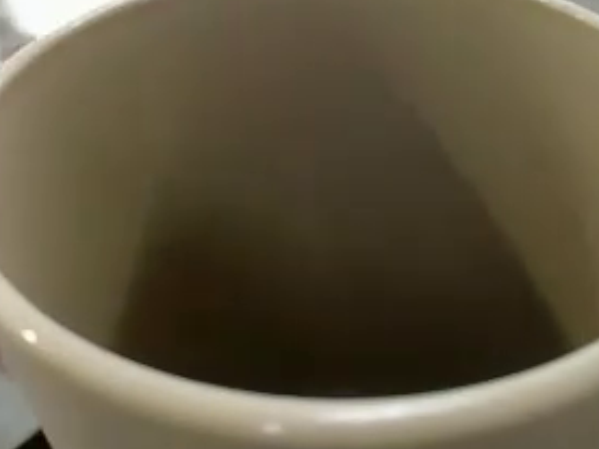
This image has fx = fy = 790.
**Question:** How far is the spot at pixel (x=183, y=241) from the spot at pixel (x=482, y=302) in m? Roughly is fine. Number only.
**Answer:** 0.05

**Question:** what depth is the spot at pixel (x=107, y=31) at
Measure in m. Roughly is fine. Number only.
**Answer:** 0.09

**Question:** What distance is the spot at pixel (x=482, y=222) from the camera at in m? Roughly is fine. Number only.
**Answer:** 0.11

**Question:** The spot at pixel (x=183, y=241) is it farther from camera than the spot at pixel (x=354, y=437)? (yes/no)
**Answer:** Yes

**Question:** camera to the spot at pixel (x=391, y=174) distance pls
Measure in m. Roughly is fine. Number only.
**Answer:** 0.12

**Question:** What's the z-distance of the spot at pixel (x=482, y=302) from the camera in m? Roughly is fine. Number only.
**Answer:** 0.12

